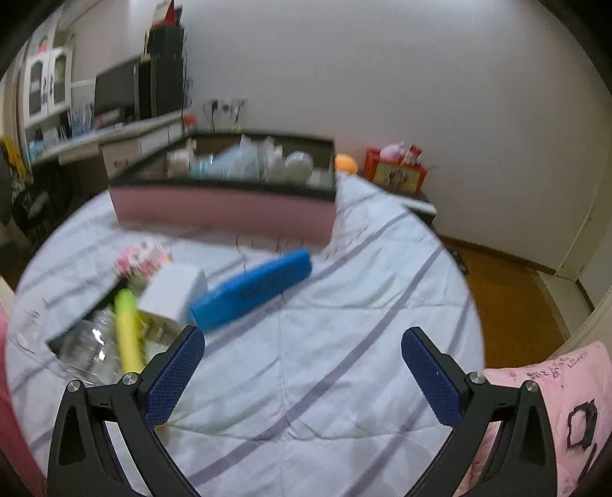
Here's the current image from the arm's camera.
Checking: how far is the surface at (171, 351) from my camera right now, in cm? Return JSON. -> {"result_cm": 7.9}
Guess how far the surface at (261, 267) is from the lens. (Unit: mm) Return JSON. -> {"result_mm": 172}
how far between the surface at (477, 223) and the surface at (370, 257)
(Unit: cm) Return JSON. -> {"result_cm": 177.9}
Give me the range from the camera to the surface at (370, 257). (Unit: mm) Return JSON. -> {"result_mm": 223}
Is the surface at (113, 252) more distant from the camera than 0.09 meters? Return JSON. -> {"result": true}
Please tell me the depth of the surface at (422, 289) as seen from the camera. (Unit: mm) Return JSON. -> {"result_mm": 195}
